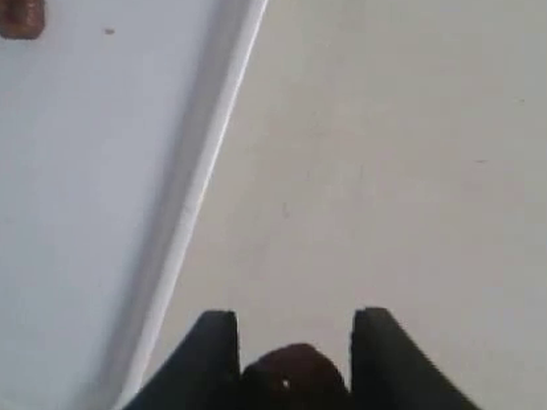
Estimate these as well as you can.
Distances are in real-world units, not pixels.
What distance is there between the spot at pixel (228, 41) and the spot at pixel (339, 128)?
Roughly 5.5 cm.
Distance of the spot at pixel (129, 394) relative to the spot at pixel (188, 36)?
Roughly 15.2 cm.
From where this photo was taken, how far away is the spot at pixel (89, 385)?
Roughly 29.0 cm.
